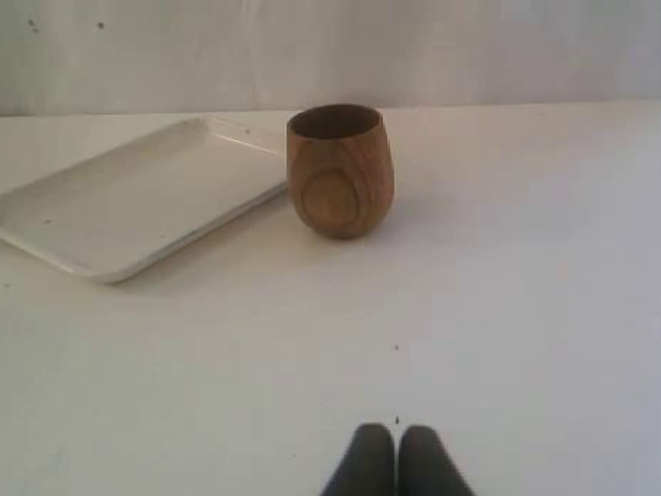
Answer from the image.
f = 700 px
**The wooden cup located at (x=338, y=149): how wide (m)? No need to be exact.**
0.07 m

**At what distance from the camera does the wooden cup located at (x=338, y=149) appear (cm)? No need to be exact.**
43 cm

